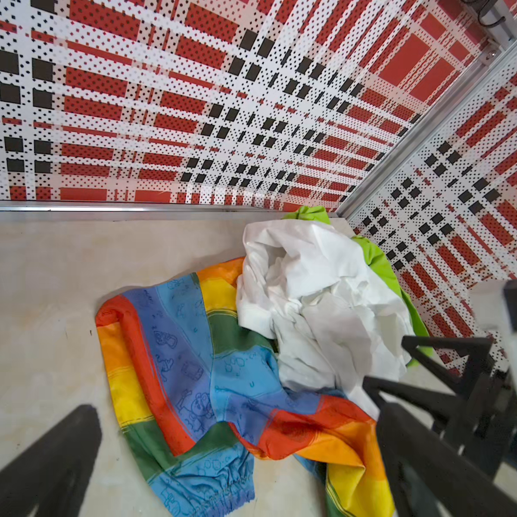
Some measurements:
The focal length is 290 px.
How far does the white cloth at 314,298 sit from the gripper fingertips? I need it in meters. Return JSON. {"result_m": 0.303}
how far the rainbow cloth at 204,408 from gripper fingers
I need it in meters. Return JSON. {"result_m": 0.252}
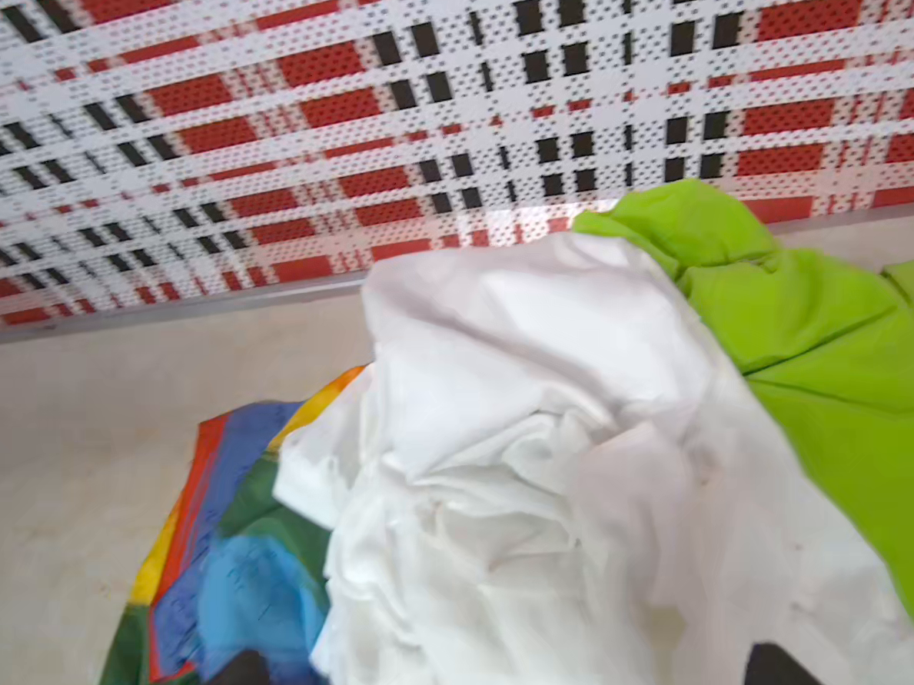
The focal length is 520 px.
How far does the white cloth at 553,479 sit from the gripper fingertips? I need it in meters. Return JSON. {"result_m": 0.132}
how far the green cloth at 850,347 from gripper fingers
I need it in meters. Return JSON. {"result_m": 0.218}
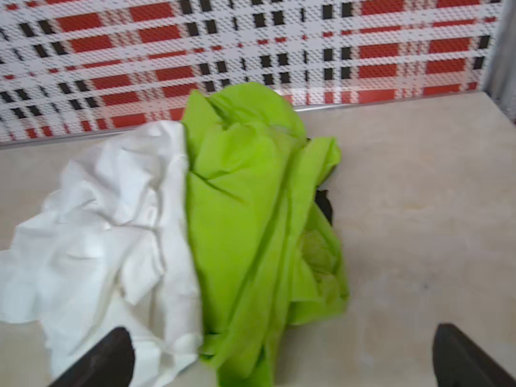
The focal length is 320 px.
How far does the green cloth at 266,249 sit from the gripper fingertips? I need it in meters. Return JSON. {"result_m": 0.173}
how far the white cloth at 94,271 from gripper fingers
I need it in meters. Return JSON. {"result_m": 0.241}
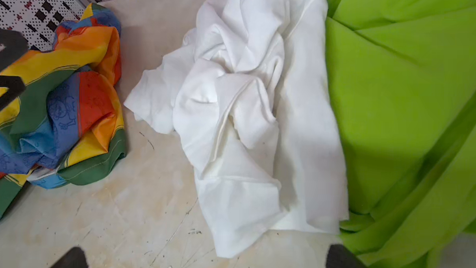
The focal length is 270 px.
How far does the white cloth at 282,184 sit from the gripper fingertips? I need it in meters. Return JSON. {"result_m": 0.138}
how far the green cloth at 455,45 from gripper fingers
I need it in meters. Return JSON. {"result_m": 0.187}
